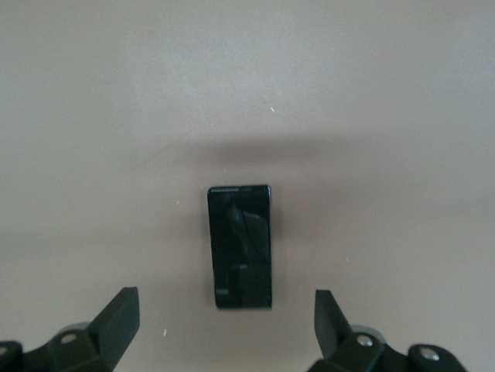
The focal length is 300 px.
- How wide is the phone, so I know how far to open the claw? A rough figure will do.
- 7 centimetres
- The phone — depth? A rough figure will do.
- 34 centimetres
